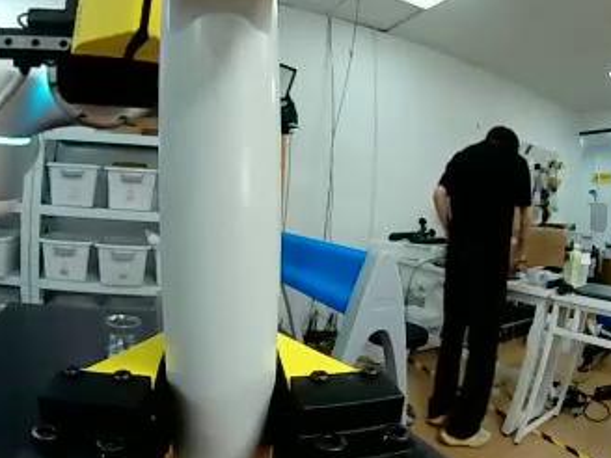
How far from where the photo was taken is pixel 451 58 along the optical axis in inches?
141.70

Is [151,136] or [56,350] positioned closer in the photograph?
[56,350]

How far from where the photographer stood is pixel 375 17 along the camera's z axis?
9.694 feet

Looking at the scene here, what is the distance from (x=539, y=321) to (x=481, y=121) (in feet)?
9.293

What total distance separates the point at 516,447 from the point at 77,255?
248.9 centimetres

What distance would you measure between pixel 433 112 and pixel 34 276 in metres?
3.486

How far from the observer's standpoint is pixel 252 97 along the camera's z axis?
71 mm

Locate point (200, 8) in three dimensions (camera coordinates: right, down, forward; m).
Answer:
(-0.018, -0.042, 0.064)

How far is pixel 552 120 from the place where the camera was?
451.8 centimetres

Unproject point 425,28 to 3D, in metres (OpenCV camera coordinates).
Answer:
(1.151, -1.720, 3.073)

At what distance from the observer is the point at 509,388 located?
2.141 metres

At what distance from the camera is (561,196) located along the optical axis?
14.989ft

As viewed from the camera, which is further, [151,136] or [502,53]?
[502,53]

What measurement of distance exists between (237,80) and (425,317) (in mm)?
3146

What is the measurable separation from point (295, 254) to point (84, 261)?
70.29 inches

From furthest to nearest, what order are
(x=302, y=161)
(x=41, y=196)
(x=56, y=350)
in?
(x=302, y=161), (x=41, y=196), (x=56, y=350)

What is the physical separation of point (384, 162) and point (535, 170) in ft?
8.008

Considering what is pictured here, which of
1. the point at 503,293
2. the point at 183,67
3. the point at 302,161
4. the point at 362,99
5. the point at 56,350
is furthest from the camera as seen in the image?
the point at 362,99

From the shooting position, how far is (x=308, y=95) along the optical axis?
114.73 inches

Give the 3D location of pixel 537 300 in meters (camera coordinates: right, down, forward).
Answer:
(1.088, 0.343, 1.571)

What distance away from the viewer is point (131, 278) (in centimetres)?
196.0

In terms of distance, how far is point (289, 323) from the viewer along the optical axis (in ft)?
9.195

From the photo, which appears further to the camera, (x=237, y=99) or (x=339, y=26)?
(x=339, y=26)
